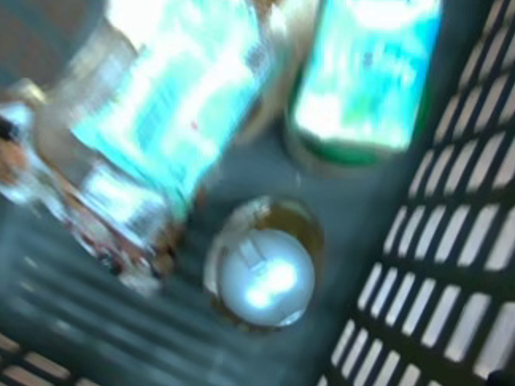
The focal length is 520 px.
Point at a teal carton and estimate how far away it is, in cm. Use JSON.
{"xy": [355, 113], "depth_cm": 21.9}
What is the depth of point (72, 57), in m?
0.315
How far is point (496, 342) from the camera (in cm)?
16.6
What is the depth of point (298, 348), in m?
0.323
